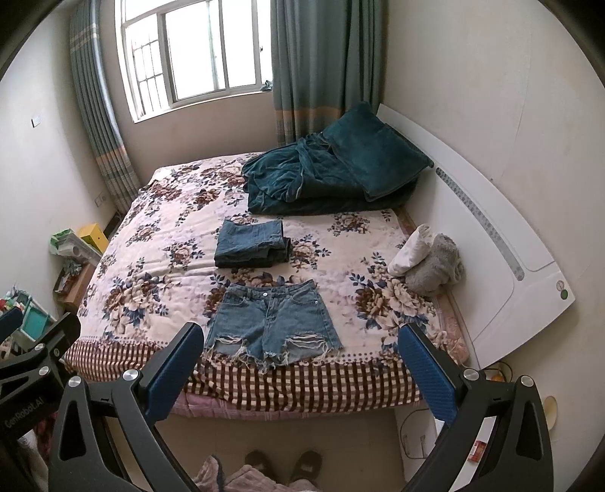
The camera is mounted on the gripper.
camera-to-floral bed located at column 159, row 265 minus camera-to-white headboard located at column 491, row 235?
A) 43.9 inches
B) 11.8 inches
C) 18.3 inches
D) 28.4 inches
=> B
Along the viewing direction, how far away is the surface at column 206, row 234?
A) 167.6 inches
B) 83.8 inches
C) 41.9 inches
D) 335.0 inches
=> C
Distance from the surface at column 402, row 240 to the floral bed located at column 159, row 265?
A) 23.3 inches
B) 45.2 inches
=> B
Figure out whether the surface at column 323, row 101 or the surface at column 428, row 223 is nearer the camera.
A) the surface at column 428, row 223
B) the surface at column 323, row 101
=> A
